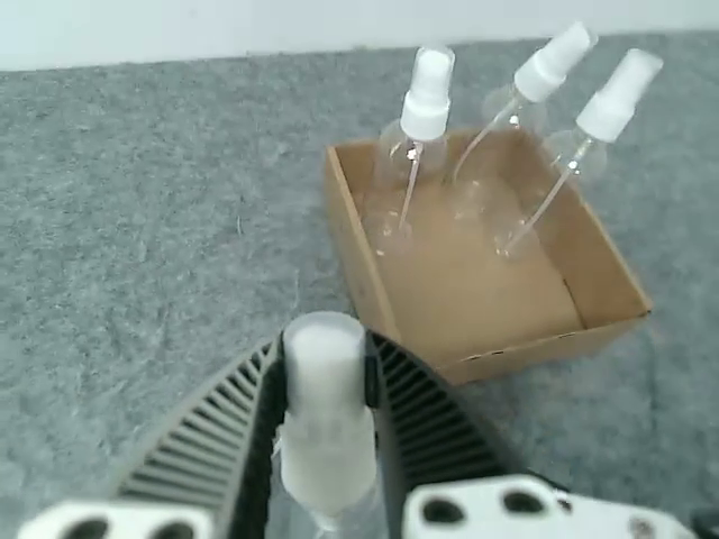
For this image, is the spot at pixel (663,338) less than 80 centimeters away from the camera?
yes
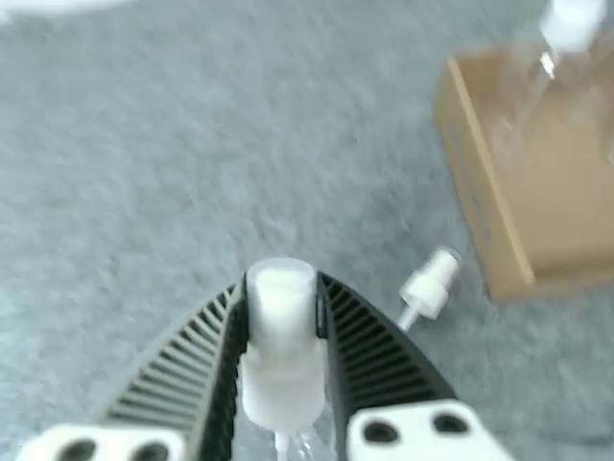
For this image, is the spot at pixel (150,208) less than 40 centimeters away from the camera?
yes
